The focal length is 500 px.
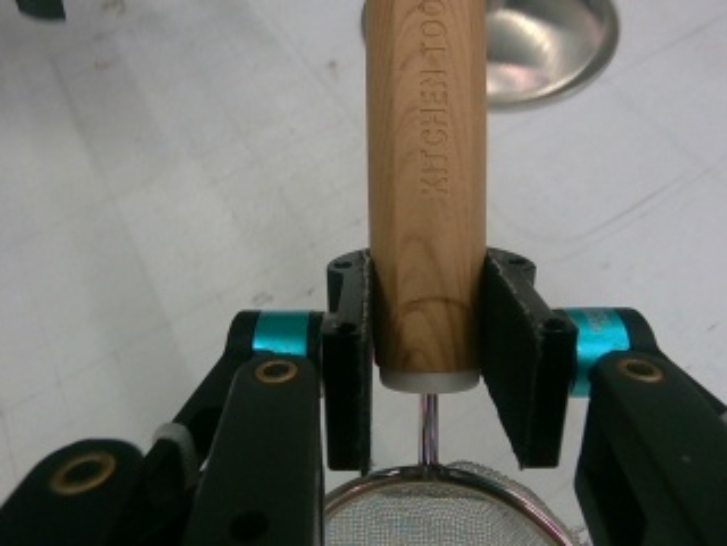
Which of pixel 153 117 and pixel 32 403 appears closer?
pixel 32 403

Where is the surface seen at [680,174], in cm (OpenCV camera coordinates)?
(15.2, -4.7, 23.1)

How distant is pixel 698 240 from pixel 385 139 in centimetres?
19.4

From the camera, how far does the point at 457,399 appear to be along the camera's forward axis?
0.190m

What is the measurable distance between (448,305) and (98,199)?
22.4cm

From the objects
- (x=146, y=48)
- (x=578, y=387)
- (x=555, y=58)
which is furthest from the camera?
(x=146, y=48)

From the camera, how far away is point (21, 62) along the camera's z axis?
29.9cm

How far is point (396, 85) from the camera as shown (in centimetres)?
8.4

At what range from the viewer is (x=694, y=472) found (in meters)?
0.048

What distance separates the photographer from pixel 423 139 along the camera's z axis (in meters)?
0.082

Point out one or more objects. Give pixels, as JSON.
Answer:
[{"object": "small mesh strainer", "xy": [437, 510]}]

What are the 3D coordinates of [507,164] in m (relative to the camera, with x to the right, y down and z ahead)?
(0.071, -0.053, 0.240)

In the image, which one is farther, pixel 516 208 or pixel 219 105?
pixel 219 105

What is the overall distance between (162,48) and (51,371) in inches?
7.74

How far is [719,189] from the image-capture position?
0.739 ft

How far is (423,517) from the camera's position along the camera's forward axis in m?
0.085

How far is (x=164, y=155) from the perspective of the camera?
0.844 ft

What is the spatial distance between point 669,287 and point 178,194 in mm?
228
